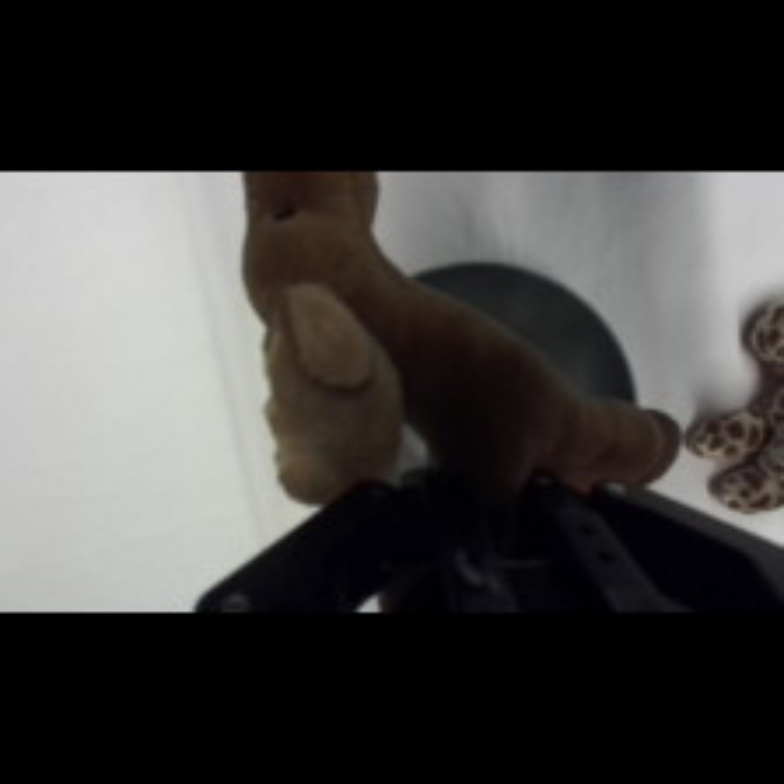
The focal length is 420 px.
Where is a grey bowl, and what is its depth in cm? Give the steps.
Location: (568, 334)
Edges: (463, 264), (631, 378)
Size in the image = √((631 - 463)² + (378 - 264)²) = 203 px
True size ≈ 10.3 cm
Depth = focal length × true size / size in the image = 420 × 10.3 / 203 = 21.3 cm
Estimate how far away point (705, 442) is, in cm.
26.5
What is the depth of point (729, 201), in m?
0.255
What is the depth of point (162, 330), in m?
0.301
